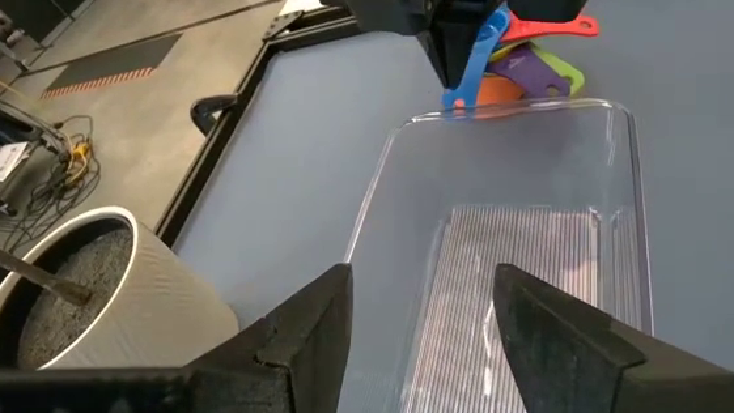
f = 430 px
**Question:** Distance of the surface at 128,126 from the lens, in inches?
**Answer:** Roughly 112.0 inches from the viewpoint.

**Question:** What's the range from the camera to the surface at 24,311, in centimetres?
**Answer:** Somewhere near 31.9 centimetres.

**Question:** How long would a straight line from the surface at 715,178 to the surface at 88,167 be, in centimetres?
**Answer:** approx 314.4 centimetres

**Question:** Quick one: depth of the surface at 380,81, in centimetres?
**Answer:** It's 52.2 centimetres away.

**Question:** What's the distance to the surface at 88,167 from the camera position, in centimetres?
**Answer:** Estimated at 271.3 centimetres.

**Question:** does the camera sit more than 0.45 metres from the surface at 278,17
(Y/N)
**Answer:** Y

